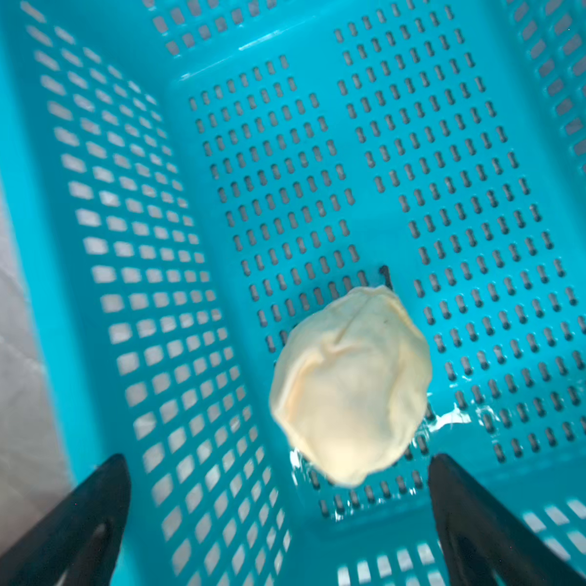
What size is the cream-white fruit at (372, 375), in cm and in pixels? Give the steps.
Real size ≈ 7.0 cm
Edge pixels: (285, 433), (426, 340)
Size in pixels = √((426 - 285)² + (433 - 340)²) = 169 px
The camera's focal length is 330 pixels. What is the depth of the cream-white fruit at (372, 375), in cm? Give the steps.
Distance = focal length × real size / size in pixels = 330 × 7.0 / 169 = 13.7 cm
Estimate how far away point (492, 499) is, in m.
0.074
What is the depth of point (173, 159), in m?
0.197
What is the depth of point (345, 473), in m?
0.127
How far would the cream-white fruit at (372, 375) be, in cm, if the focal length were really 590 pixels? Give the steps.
Distance = focal length × real size / size in pixels = 590 × 7.0 / 169 = 24.4 cm
